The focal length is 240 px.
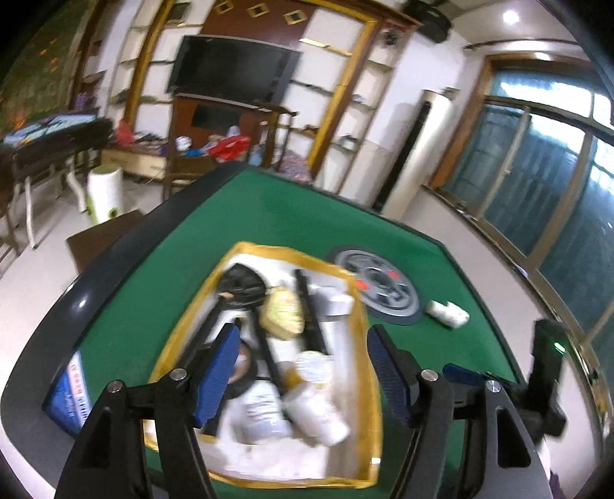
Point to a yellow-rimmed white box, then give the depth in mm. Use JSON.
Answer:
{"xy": [357, 307], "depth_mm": 304}

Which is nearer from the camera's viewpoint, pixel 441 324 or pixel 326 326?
pixel 326 326

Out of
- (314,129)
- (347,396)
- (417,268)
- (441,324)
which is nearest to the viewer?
(347,396)

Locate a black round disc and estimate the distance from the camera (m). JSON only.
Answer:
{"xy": [241, 284], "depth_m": 0.278}

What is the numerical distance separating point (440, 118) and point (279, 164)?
1.489 meters

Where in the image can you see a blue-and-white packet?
[71,391]

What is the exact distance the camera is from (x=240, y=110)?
184.8cm

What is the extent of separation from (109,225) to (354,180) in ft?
7.339

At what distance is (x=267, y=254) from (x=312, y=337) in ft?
0.469

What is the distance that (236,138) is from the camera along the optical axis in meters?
1.821

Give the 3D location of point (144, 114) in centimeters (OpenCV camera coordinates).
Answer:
(-178.7, -169.6, 179.0)

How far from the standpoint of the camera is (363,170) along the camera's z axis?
2287 mm

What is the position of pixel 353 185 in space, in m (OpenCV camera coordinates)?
(0.534, -0.844, 2.376)

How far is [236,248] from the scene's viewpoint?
325mm

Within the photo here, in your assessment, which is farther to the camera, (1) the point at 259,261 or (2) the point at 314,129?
(2) the point at 314,129

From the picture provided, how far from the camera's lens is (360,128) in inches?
78.41

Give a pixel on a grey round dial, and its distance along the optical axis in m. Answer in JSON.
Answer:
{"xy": [378, 285], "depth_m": 0.444}

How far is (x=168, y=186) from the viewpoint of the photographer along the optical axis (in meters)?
1.203

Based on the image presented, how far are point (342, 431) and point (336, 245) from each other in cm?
40.0

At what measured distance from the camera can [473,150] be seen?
1597 mm

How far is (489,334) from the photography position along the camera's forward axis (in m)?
0.462

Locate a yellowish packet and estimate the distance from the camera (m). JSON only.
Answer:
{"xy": [281, 312], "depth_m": 0.265}
